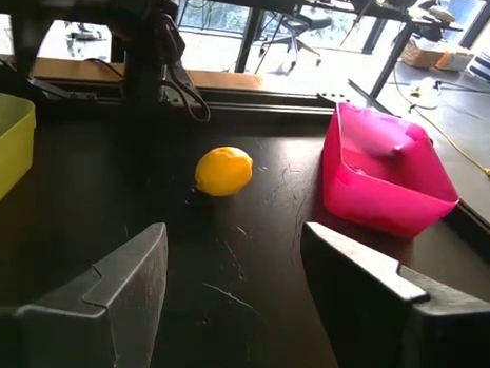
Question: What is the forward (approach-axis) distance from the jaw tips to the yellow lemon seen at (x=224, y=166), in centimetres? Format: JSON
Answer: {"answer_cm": 23.5}

